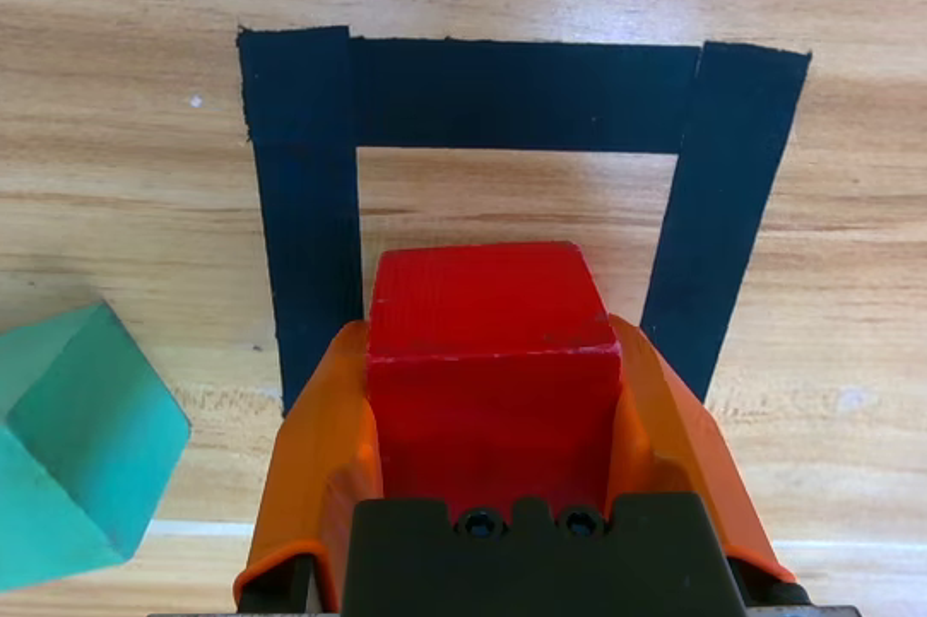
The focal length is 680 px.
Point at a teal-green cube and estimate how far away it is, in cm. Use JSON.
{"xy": [43, 436], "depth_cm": 12.2}
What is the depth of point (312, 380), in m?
0.117
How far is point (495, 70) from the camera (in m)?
0.122
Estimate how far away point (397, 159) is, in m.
0.131
